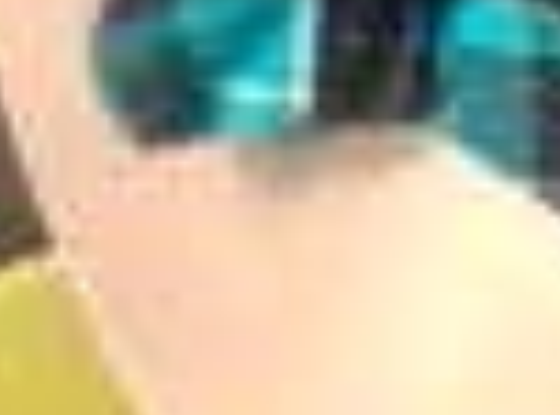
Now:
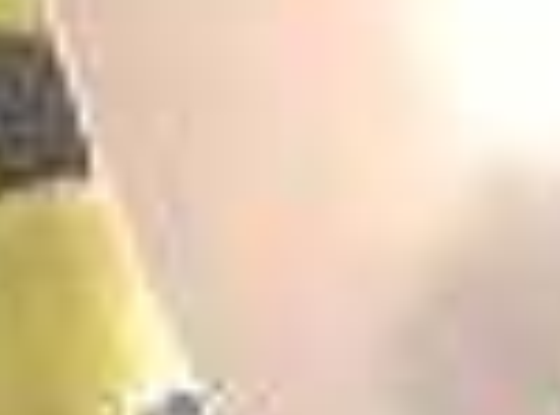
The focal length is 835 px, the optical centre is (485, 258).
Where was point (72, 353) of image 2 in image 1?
hidden
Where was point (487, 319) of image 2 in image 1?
hidden
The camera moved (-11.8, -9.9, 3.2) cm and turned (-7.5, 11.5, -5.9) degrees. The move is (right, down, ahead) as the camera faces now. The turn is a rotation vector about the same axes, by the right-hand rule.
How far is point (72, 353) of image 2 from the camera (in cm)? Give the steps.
Match in image 1: hidden, so can't triangulate
Depth ≈ 66.6 cm
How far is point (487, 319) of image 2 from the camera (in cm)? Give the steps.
Match in image 1: hidden, so can't triangulate
Depth ≈ 15.4 cm
